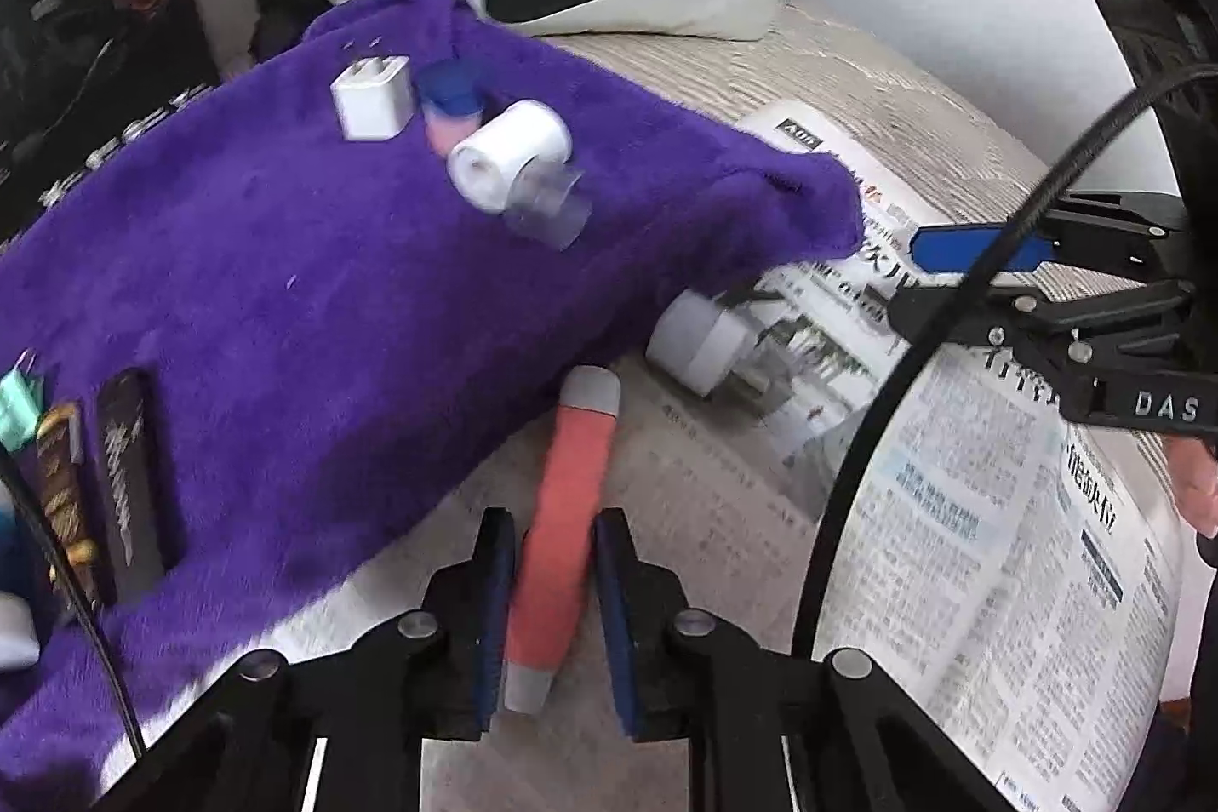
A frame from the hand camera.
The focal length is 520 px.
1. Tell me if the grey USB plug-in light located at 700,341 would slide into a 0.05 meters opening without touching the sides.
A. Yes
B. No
A
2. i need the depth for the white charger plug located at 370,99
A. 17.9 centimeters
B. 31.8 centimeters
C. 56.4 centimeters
A
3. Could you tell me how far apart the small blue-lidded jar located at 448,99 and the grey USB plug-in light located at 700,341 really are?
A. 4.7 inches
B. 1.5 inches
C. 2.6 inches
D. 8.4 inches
A
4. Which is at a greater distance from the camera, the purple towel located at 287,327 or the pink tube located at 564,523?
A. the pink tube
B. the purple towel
B
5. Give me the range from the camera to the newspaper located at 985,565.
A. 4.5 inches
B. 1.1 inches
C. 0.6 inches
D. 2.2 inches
A
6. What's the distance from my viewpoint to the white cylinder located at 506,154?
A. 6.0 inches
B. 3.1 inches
A
